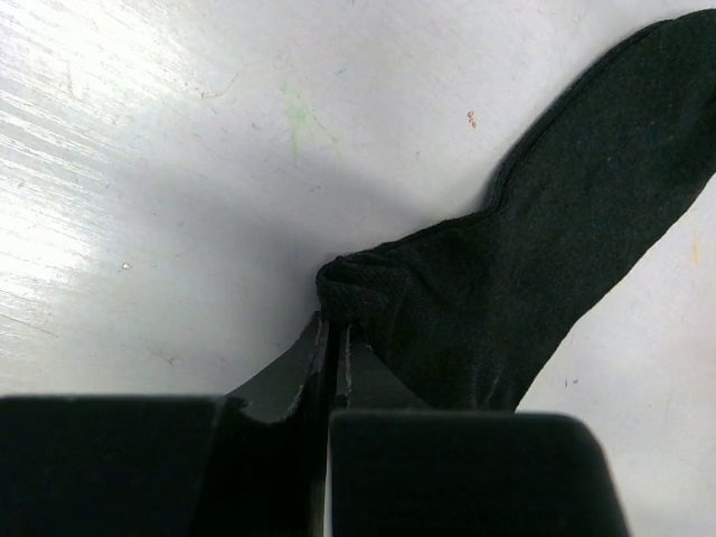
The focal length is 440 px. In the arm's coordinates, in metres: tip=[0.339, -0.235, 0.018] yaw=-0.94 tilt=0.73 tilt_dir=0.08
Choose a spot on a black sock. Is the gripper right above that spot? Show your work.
Black sock: pixel (468, 302)
Where the gripper would land: (329, 314)
Gap right in the image ≈ 0.055 m
Gap up in the image ≈ -0.001 m
Image right, in the arm's axes = (cos(yaw), sin(yaw)) = (cos(-0.94), sin(-0.94)) = (0.590, -0.808)
Image up, in the arm's axes = (-sin(yaw), cos(yaw)) = (0.808, 0.590)
Move = gap right × image right + gap up × image up = 0.055 × (0.590, -0.808) + (-0.001) × (0.808, 0.590) = (0.032, -0.045) m
Target = tip + move = (0.339, -0.235) + (0.032, -0.045) = (0.371, -0.280) m
Length of the move = √(0.032² + (-0.045)²) = 0.055 m
Lined up (within 0.02 m)? 0.055 ≥ 0.02, so no
